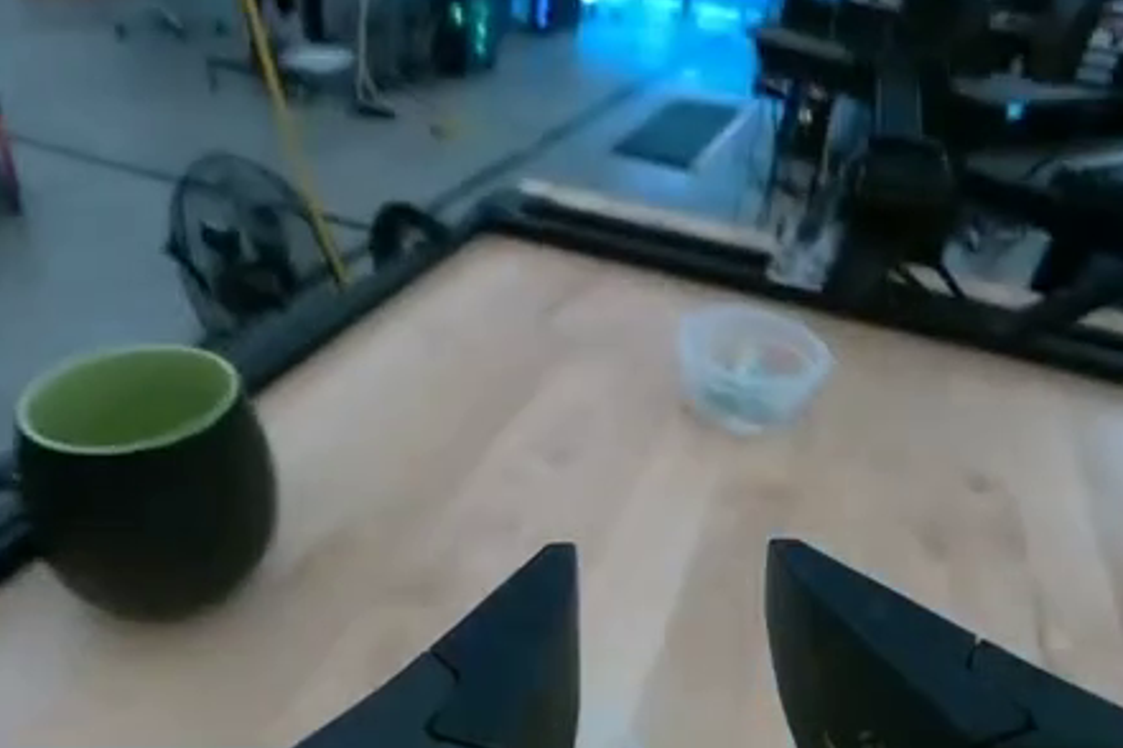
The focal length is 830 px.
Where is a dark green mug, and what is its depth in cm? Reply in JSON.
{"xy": [146, 477], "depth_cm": 32.8}
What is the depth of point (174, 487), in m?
0.34
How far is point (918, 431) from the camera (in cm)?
60.4
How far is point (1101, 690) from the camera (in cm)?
41.2
